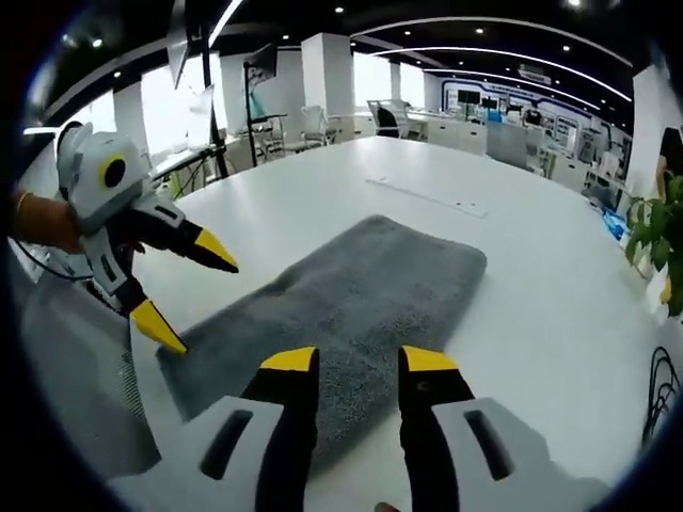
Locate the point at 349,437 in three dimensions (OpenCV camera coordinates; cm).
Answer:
(-0.2, 13.4, 11.9)

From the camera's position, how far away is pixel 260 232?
0.364m

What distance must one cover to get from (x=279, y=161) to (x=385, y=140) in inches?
21.48

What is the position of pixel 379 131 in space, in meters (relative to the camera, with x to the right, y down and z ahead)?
(0.304, -1.318, 2.264)

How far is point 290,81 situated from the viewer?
3.804 m

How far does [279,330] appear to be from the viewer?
19.3cm

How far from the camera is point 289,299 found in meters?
0.226

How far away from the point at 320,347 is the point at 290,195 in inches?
15.00

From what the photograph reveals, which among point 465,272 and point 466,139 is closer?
point 465,272

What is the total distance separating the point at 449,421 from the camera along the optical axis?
0.047 metres

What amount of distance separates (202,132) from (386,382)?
953mm

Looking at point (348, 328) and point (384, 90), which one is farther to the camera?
point (384, 90)

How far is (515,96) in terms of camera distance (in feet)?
12.759

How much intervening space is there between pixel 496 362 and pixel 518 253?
7.88 inches

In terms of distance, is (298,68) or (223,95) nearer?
(223,95)

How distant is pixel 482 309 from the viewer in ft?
0.694

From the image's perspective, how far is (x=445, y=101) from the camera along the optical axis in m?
5.544

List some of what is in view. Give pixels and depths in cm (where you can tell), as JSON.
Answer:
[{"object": "cable", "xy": [663, 394]}, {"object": "power strip", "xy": [427, 197], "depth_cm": 44.3}, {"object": "towel", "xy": [368, 293], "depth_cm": 22.6}]
